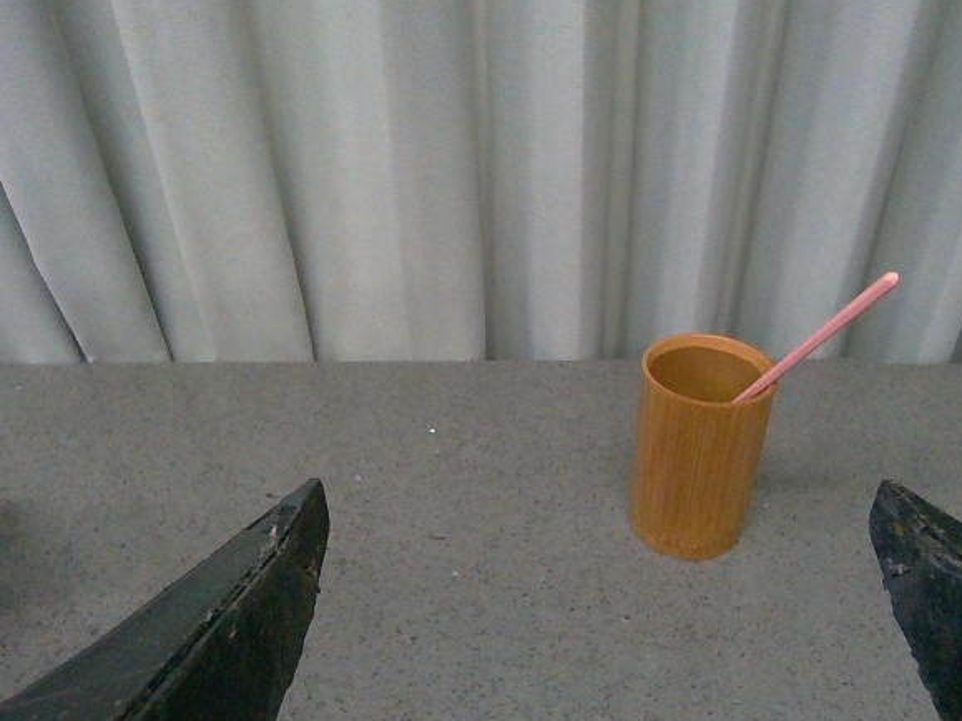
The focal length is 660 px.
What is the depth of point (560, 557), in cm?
43.9
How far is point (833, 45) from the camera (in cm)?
53.2
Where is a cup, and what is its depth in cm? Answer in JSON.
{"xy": [700, 441], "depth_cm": 38.5}
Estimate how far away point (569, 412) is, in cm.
57.8
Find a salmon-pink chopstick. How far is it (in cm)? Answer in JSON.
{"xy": [888, 281], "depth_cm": 32.6}
